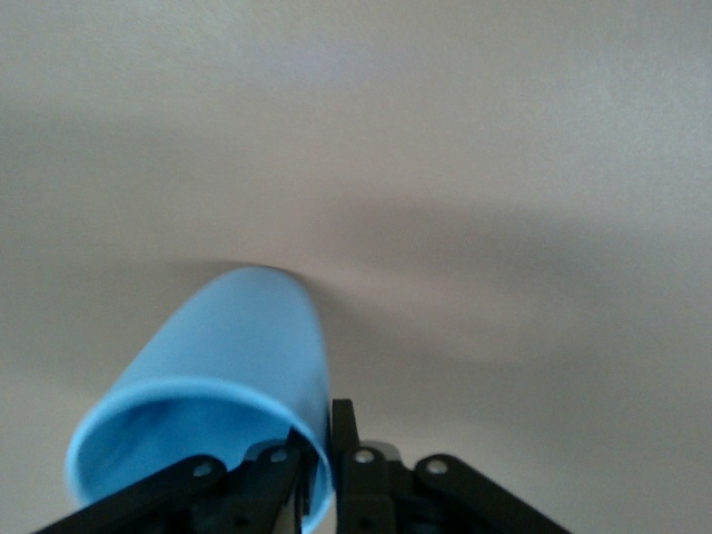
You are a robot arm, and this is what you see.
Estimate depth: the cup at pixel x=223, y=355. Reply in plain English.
The z-distance from the camera to the cup at pixel x=223, y=355 is 12.8 cm.
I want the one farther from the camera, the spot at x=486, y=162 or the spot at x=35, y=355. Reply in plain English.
Ranking the spot at x=486, y=162 and the spot at x=35, y=355 by depth, the farther comes out as the spot at x=35, y=355.
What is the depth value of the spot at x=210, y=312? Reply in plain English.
The distance between the camera and the spot at x=210, y=312 comes out to 15.2 cm.
